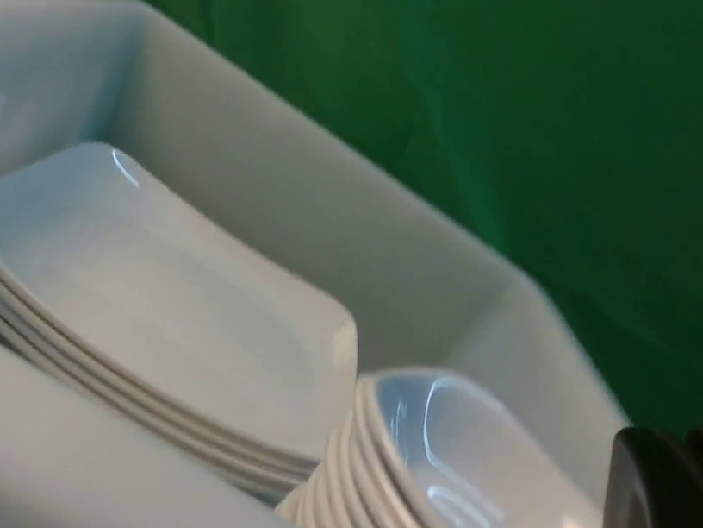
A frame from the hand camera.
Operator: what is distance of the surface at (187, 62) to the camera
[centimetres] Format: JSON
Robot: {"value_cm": 59.8}
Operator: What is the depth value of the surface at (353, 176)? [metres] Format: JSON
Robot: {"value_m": 0.628}
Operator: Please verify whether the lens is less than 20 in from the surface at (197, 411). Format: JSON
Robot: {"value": true}
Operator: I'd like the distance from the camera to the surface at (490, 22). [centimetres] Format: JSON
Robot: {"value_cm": 61.9}
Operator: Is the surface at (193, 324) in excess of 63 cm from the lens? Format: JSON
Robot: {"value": false}
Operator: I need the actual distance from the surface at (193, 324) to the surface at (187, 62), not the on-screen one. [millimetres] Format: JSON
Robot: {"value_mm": 232}
